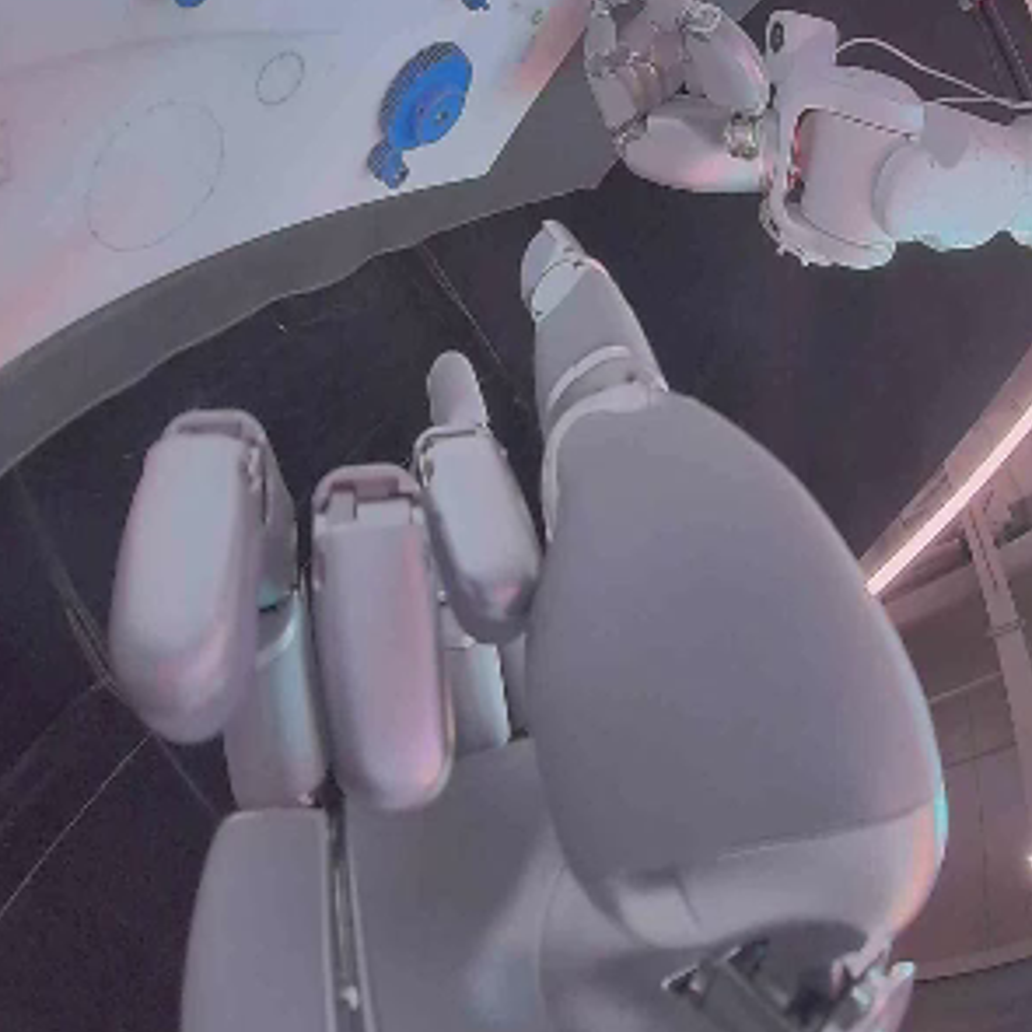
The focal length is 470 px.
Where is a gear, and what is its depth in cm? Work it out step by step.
Position in the image: (425, 92)
Edges: (374, 176), (457, 51)
Span in the image = √((457 − 374)² + (176 − 51)²) = 150 px
True span ≈ 7.9 cm
Depth = focal length × true span ÷ span in the image = 470 × 7.9 ÷ 150 = 24.8 cm
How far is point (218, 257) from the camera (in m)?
0.201
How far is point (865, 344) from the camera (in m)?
1.054
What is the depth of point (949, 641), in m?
2.191
